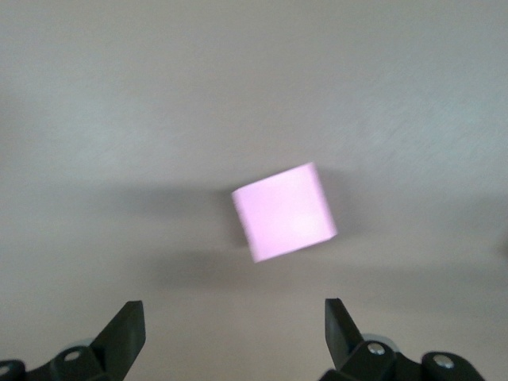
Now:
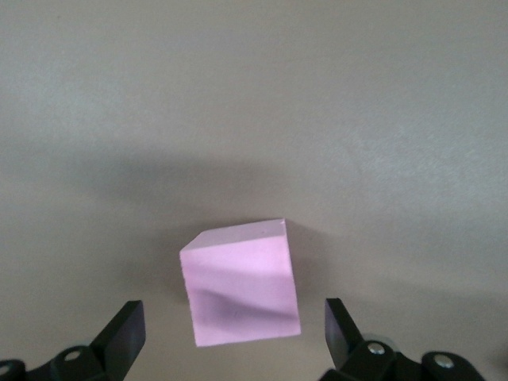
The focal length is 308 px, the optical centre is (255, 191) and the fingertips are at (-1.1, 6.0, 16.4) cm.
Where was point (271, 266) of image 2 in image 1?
[309, 199]
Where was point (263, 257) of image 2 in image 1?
[301, 194]
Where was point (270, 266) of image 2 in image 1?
[307, 200]
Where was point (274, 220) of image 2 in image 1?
[304, 164]
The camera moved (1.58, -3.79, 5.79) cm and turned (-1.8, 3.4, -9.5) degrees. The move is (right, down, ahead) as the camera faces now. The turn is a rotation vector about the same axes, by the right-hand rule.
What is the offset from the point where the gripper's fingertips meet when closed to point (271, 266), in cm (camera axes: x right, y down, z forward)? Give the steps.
In image 1: (309, 199)
Lens distortion: small
Corrected for the turn = (309, 199) rotated by (1.8, -3.4, 9.5) degrees = (289, 197)
Shift in y = 197 − 266 = -69 px
Pixels from centre = 197 − 191 = 6 px
Depth = (focal length × move down − pixels from centre × move ahead) / shift = (308 × (-3.79) − 6 × 5.79) / (-69) = (-1167.32 − 34.74) / (-69) = -1202.06 / (-69) = 17.4 cm
Right of the camera = (x − centre x) × depth / focal length = (271 − 255) × 17.4 / 308 = 0.9 cm
Down from the camera = (y − centre y) × depth / focal length = (266 − 191) × 17.4 / 308 = 4.2 cm
From the fingertips = (right, down, depth) − fingertips = (0.9, 4.2, 17.4) − (-1.1, 6.0, 16.4) = (2.0, -1.8, 1.0) cm
If I closed now, would that point be between the fingertips? maybe
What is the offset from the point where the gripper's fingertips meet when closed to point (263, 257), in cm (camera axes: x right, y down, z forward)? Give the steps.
In image 1: (301, 194)
Lens distortion: small
Corrected for the turn = (301, 194) rotated by (1.8, -3.4, 9.5) degrees = (282, 190)
Shift in y = 190 − 257 = -67 px
Pixels from centre = 190 − 191 = -1 px
Depth = (focal length × move down − pixels from centre × move ahead) / shift = (308 × (-3.79) − (-1) × 5.79) / (-67) = (-1167.32 − (-5.79)) / (-67) = -1161.53 / (-67) = 17.3 cm
Right of the camera = (x − centre x) × depth / focal length = (263 − 255) × 17.3 / 308 = 0.4 cm
Down from the camera = (y − centre y) × depth / focal length = (257 − 191) × 17.3 / 308 = 3.7 cm
From the fingertips = (right, down, depth) − fingertips = (0.4, 3.7, 17.3) − (-1.1, 6.0, 16.4) = (1.5, -2.3, 0.9) cm
If I closed now, would that point be between the fingertips? no
